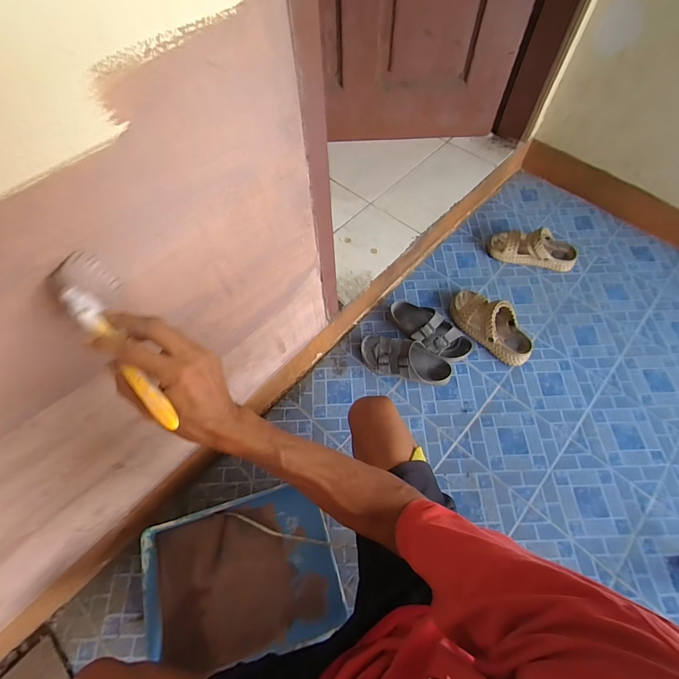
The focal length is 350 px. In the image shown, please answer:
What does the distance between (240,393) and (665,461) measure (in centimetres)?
103.1

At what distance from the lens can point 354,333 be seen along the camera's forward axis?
1.007 meters

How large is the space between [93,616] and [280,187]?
3.055ft

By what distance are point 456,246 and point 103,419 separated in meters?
1.069

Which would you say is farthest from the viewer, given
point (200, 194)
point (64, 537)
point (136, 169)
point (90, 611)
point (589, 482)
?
point (589, 482)

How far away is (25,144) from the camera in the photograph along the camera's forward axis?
0.266 metres

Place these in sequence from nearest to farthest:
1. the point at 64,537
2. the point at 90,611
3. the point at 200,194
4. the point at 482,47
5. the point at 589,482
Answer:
1. the point at 200,194
2. the point at 64,537
3. the point at 90,611
4. the point at 589,482
5. the point at 482,47

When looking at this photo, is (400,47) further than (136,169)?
Yes

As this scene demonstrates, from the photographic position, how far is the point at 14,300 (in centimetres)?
31.9

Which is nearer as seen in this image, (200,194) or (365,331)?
(200,194)

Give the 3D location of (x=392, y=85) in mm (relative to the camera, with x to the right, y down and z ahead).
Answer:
(167, -795, 1097)

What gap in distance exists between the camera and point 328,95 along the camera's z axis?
1116 millimetres

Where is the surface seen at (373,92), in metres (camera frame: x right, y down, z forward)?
(0.109, -0.781, 1.105)

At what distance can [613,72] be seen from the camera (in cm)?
104.1

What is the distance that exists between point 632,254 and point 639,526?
2.703ft

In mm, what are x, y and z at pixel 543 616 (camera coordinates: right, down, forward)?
(126, 171, 216)

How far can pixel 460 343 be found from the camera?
95.4cm

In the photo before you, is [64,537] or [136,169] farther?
[64,537]

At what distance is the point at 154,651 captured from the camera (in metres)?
0.645

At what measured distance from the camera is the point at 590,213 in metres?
1.203

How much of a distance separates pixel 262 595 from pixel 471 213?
124.7cm

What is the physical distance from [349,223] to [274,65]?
68.2cm

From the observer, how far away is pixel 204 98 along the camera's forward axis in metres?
0.340
